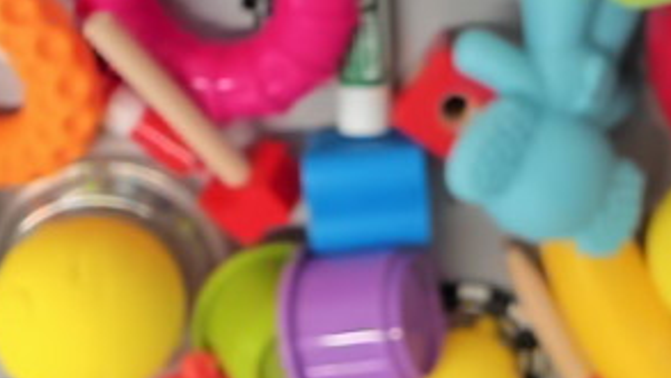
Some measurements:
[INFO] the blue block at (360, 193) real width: 4.2 centimetres
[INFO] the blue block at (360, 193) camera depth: 38.6 centimetres
